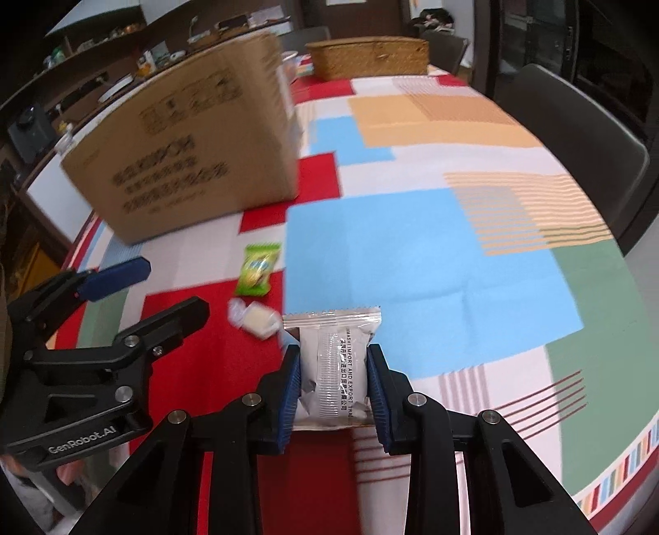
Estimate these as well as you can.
The distance from the camera to the spot at pixel (x=502, y=361) is 12.7cm.
The camera's distance to the spot at pixel (x=186, y=104) comes out to 12.0cm.
The spot at pixel (x=465, y=445) and the spot at pixel (x=426, y=114) differ in depth, and the closer of them is the spot at pixel (x=465, y=445).
Of the spot at pixel (x=298, y=100) and the spot at pixel (x=409, y=255), the one sitting further away is the spot at pixel (x=298, y=100).
The spot at pixel (x=186, y=104) lies at a distance from the spot at pixel (x=218, y=119) of about 2.8cm.
The scene depth at the spot at pixel (x=218, y=119) is 13.7cm.
The vector from the spot at pixel (x=426, y=114) to the spot at pixel (x=409, y=255) has a length of 25.9cm.
